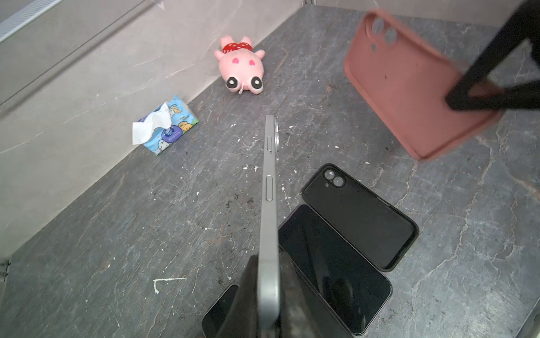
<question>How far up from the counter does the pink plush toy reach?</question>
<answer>roughly 8.8 centimeters</answer>
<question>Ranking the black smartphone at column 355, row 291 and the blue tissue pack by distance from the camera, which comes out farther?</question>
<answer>the blue tissue pack</answer>
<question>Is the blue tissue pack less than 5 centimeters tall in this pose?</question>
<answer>nope</answer>
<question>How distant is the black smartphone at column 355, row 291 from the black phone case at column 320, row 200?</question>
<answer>roughly 11.6 centimeters</answer>
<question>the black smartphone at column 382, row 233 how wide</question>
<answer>roughly 7.6 centimeters</answer>
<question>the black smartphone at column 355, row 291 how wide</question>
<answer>roughly 7.3 centimeters</answer>
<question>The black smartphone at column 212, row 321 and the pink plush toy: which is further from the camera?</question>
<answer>the pink plush toy</answer>
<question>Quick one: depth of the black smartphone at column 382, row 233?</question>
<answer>roughly 25.3 centimeters</answer>
